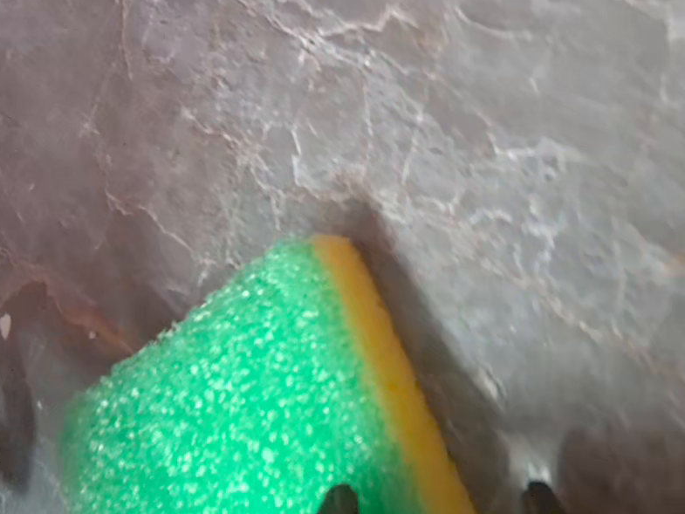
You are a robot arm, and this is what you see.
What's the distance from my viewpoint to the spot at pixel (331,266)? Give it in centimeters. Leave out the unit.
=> 11.3
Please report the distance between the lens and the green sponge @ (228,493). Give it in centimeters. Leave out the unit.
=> 11.0
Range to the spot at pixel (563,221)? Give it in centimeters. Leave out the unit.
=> 10.3
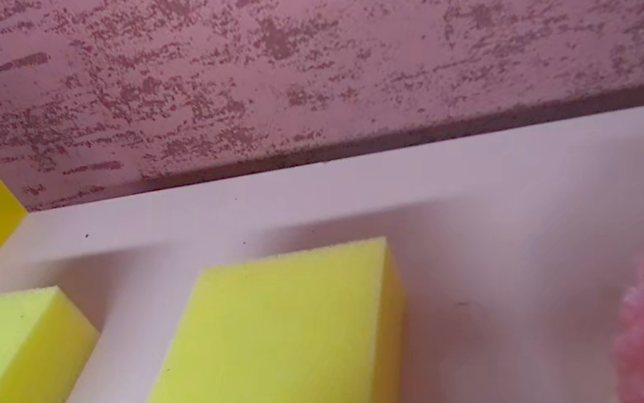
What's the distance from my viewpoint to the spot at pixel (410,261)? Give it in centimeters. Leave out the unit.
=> 20.3
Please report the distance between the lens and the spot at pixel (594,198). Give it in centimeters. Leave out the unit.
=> 19.5
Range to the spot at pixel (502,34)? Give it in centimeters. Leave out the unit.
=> 31.2
